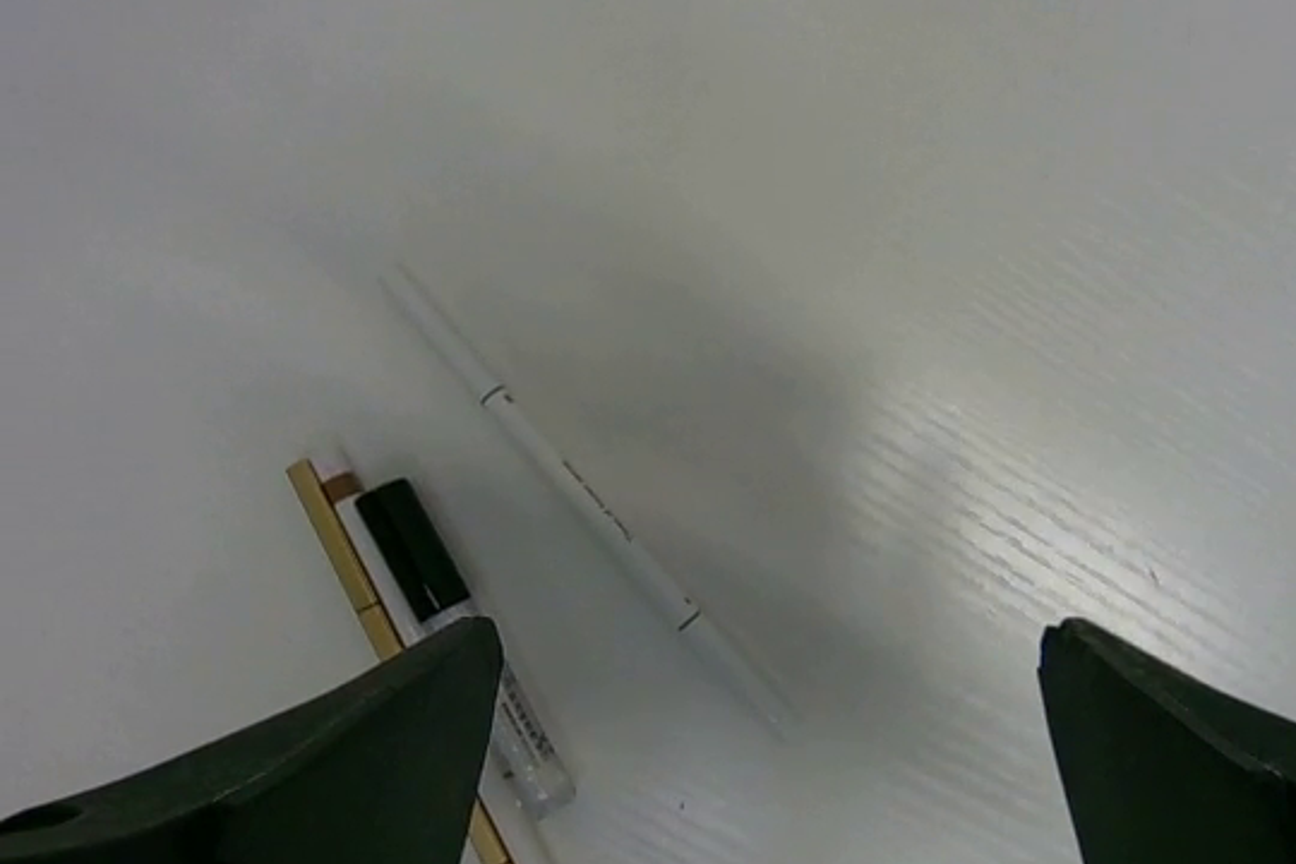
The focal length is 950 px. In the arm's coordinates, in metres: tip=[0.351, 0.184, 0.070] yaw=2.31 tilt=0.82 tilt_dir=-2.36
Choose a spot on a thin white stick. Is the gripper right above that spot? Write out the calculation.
Thin white stick: at (589, 505)
Spot straight below the gripper: (785, 576)
Error right in the image ≈ -0.048 m
Error up in the image ≈ 0.018 m
Image right, in the arm's axes = (cos(yaw), sin(yaw)) = (cos(2.31), sin(2.31)) = (-0.674, 0.739)
Image up, in the arm's axes = (-sin(yaw), cos(yaw)) = (-0.739, -0.674)
Move = error right * image right + error up * image up = -0.048 * (-0.674, 0.739) + 0.018 * (-0.739, -0.674) = (0.019, -0.048) m
Target = tip + move = (0.351, 0.184) + (0.019, -0.048) = (0.370, 0.136) m
Length of the move = sqrt(0.019^2 + (-0.048)^2) = 0.052 m
Lined up (within 0.02 m)? 0.052 >= 0.02, so no
